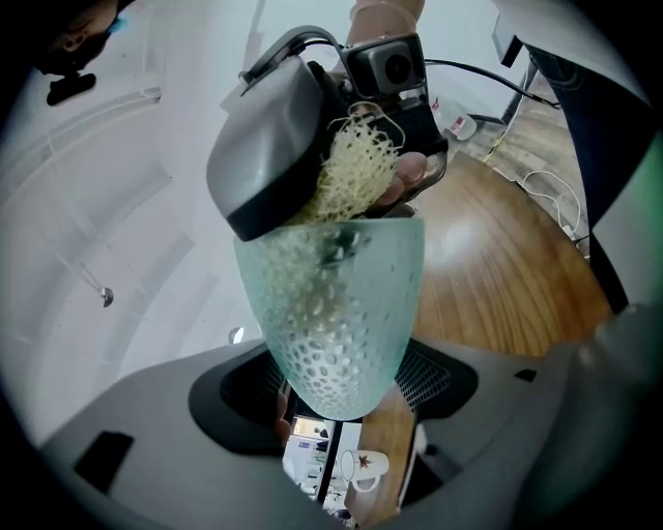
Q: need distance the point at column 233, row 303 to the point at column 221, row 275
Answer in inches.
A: ~44.2 inches
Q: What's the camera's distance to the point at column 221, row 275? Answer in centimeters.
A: Estimated at 332.0 centimeters.
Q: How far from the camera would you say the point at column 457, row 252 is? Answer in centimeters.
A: About 31.0 centimeters from the camera.
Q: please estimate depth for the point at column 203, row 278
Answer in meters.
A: About 3.016 meters from the camera.
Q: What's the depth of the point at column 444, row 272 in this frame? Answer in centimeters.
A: Around 33.0 centimeters.
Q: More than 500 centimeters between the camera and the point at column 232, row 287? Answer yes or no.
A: no
